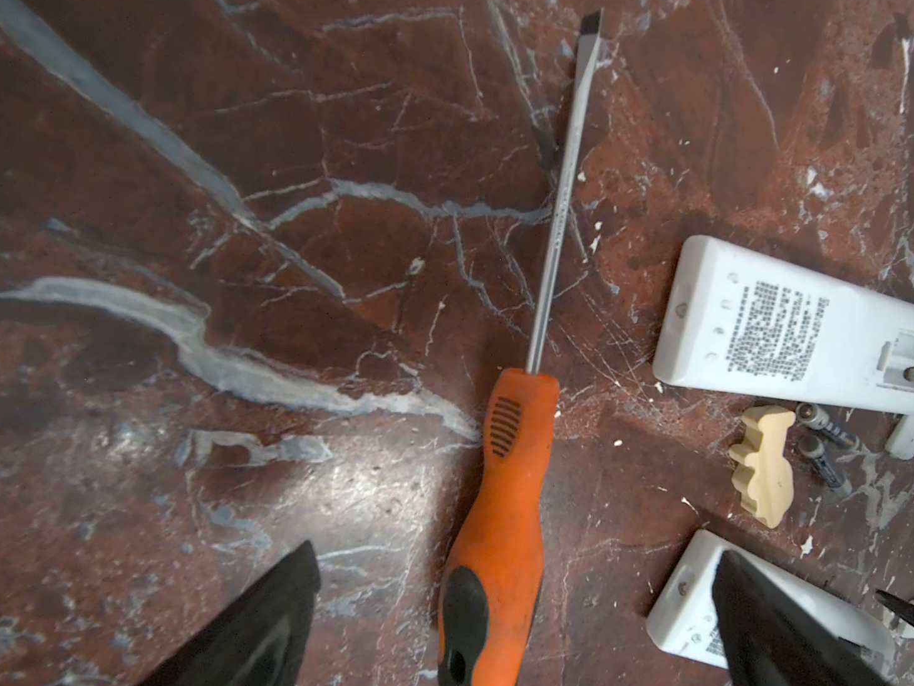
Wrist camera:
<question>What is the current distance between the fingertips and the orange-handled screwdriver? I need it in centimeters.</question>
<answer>3.1</answer>
